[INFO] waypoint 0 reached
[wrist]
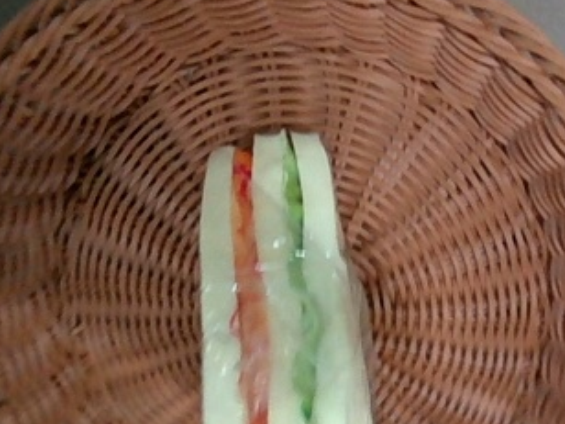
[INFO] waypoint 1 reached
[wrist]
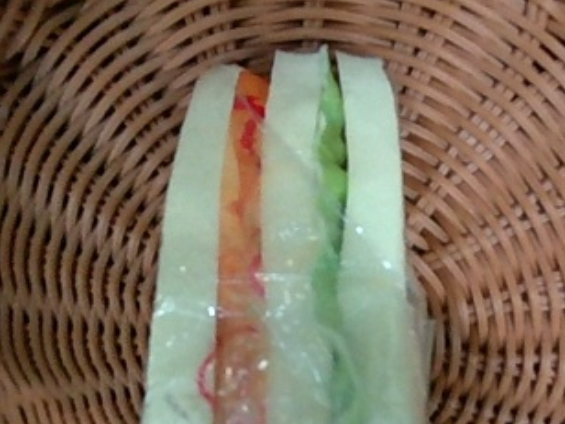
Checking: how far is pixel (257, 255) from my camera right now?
Roughly 12.9 cm.

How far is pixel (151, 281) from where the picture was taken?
Roughly 20.8 cm.

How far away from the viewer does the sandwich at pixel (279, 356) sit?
Roughly 11.9 cm.

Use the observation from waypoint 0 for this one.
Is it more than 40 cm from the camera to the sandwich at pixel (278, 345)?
No.

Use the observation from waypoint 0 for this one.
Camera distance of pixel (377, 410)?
Roughly 31.2 cm.

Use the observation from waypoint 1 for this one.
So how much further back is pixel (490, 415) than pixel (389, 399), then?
Roughly 7.7 cm.

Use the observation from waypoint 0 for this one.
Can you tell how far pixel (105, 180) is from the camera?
Roughly 31.8 cm.

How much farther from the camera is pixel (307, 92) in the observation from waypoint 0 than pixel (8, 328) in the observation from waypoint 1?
7.4 cm.

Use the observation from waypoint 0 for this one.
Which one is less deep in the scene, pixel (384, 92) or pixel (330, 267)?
Pixel (330, 267).

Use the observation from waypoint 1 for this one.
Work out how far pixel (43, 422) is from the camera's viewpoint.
Roughly 22.2 cm.

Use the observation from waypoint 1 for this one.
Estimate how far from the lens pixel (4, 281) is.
Roughly 21.7 cm.

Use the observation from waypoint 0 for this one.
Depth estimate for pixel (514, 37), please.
Roughly 24.3 cm.

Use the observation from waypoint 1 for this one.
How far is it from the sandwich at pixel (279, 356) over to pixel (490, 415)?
Roughly 10.2 cm.

